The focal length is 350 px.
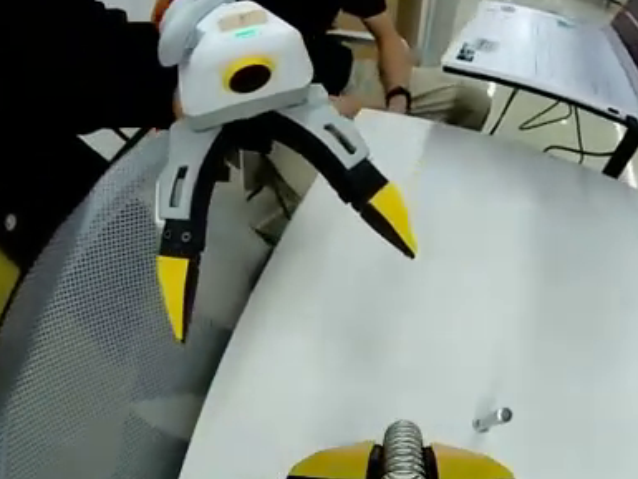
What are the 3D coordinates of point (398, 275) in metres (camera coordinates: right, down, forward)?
(0.076, 0.035, 0.330)

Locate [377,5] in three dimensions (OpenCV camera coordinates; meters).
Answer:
(0.102, -0.573, 0.710)

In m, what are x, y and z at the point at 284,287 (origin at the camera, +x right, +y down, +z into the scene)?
(-0.034, 0.046, 0.340)

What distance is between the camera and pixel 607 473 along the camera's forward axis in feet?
0.583

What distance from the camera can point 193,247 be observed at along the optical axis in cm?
19.4

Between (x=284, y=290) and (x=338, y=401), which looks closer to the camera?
(x=338, y=401)

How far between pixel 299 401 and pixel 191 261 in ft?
0.512

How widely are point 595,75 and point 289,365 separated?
0.478 m

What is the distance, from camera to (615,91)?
0.272 meters

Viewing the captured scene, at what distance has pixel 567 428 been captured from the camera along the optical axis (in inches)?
8.45

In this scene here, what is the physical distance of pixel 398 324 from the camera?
0.988 feet

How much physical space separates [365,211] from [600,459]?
300 millimetres

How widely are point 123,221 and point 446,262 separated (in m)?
0.302

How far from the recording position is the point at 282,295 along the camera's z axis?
33.5cm

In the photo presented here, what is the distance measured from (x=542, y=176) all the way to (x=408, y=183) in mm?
185

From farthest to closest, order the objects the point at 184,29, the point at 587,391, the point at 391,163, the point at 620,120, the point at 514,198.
the point at 391,163 > the point at 514,198 > the point at 620,120 > the point at 587,391 > the point at 184,29

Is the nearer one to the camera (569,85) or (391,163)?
(569,85)

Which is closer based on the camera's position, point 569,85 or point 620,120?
point 620,120

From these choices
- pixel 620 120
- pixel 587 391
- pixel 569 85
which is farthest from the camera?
pixel 569 85

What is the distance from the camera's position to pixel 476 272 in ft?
1.049

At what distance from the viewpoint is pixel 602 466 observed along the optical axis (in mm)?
183

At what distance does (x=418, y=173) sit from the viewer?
1.346 ft

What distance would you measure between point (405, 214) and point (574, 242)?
259 mm
